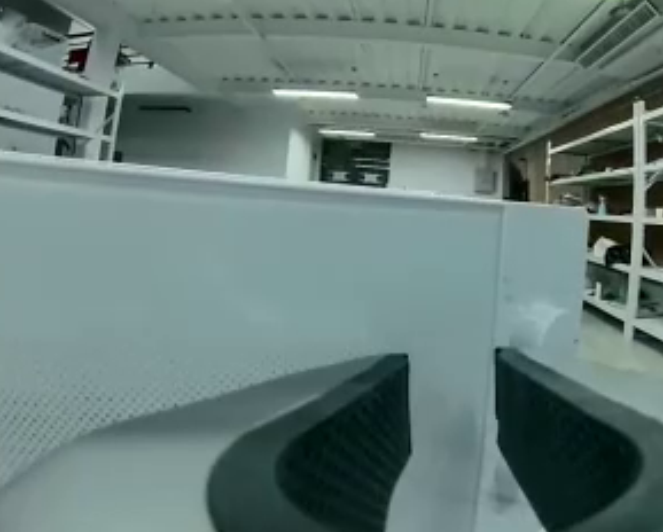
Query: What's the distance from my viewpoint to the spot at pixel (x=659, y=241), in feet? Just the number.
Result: 7.3
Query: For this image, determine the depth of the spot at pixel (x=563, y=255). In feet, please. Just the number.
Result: 0.5
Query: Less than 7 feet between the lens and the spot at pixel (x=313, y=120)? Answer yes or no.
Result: No
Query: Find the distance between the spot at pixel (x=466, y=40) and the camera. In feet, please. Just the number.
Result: 9.4
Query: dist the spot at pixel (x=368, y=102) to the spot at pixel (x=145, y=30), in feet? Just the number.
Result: 9.4
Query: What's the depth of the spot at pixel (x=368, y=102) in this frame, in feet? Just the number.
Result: 13.6
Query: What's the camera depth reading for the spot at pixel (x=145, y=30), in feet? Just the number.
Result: 11.5
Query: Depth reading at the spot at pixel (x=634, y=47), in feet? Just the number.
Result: 6.2
